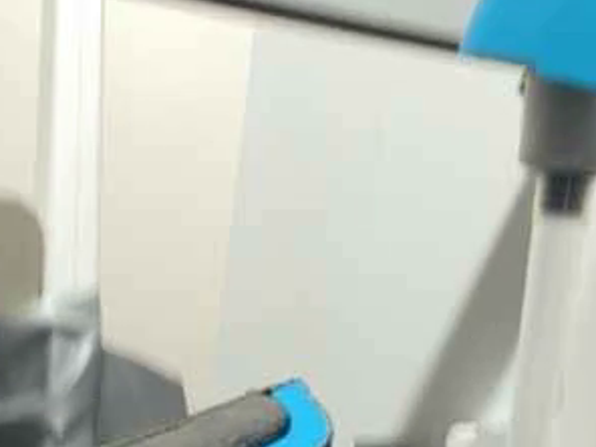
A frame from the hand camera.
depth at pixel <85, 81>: 12.9 in
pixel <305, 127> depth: 26.0 in
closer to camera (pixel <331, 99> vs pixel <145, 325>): Pixel <331, 99>
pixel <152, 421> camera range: 11.0 in
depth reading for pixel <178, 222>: 47.7 in
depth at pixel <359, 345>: 23.5 in
